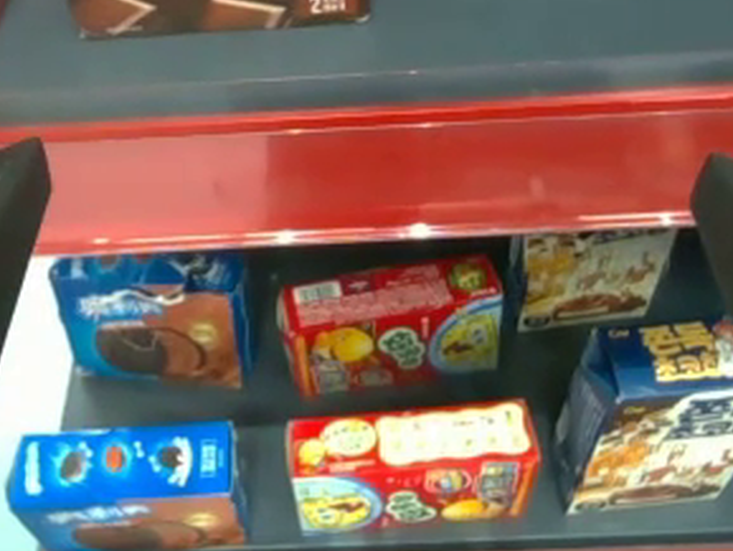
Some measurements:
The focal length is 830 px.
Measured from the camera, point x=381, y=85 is 0.221 m away.
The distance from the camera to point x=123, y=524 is 0.469 m.
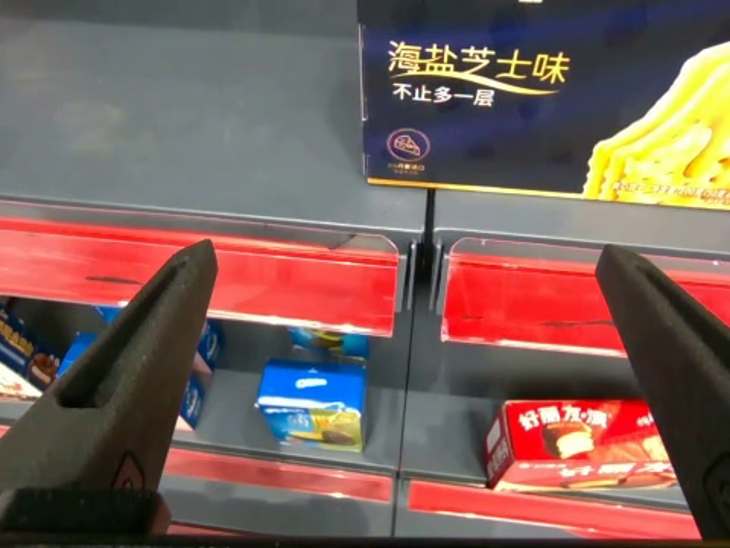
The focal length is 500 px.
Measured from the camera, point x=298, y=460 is 0.541 m away.
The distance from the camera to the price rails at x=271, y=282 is 0.216 m.
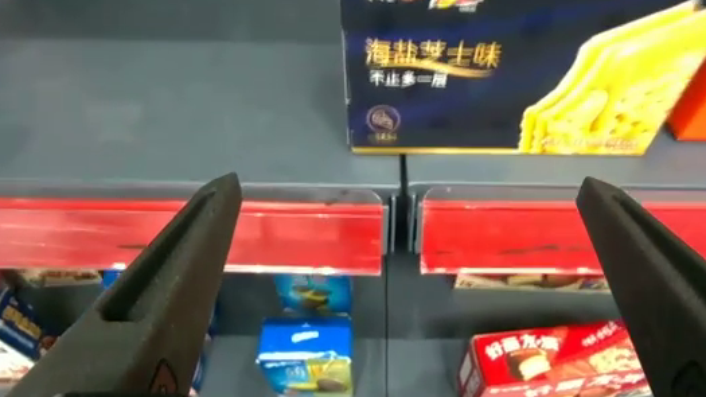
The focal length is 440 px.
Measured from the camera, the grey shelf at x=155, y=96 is 0.278 m away.
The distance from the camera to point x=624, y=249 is 0.097 m.
